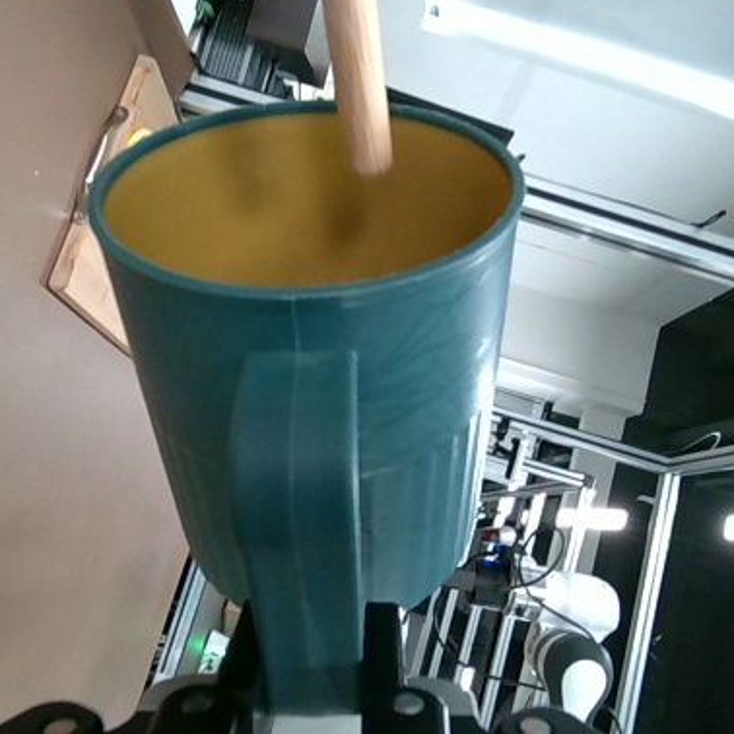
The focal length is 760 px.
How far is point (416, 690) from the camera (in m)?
0.122
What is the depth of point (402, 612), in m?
0.160
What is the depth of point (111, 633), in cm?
131.6
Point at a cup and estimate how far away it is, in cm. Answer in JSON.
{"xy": [311, 309], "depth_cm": 10.7}
